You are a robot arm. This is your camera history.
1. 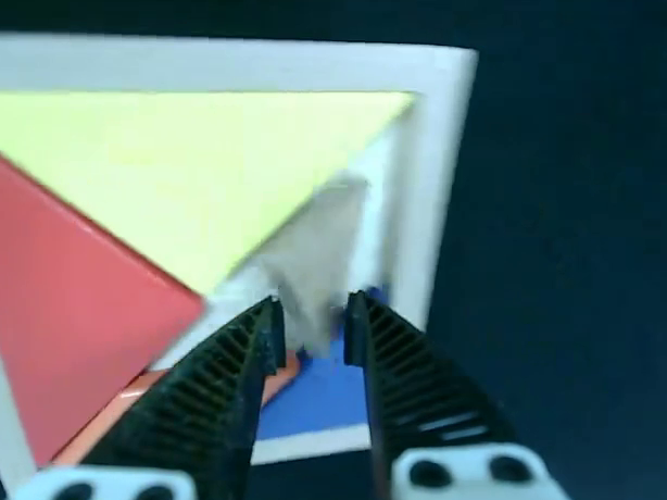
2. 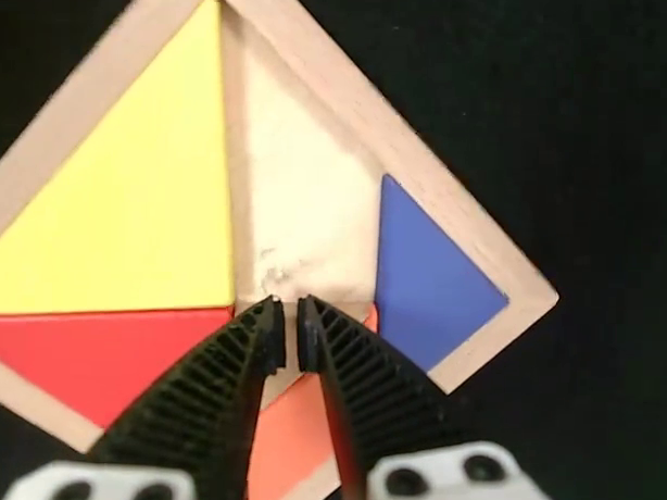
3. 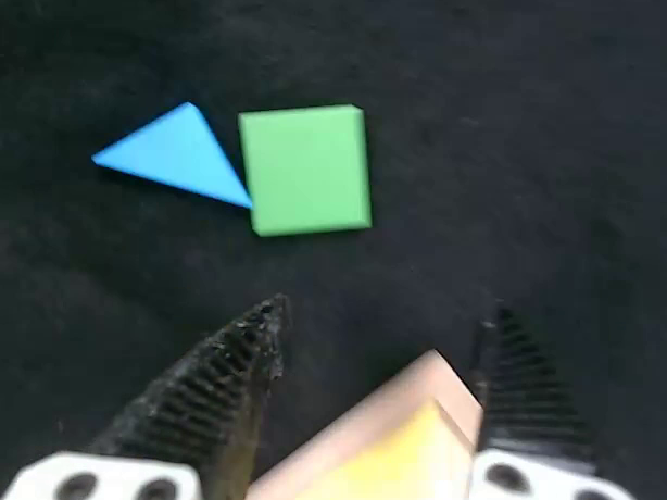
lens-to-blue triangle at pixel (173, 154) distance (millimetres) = 151
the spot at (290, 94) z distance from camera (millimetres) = 152
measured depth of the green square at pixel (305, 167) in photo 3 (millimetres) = 155
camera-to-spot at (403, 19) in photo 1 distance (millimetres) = 121
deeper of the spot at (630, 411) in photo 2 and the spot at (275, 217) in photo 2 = spot at (630, 411) in photo 2
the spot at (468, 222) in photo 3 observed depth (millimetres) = 167
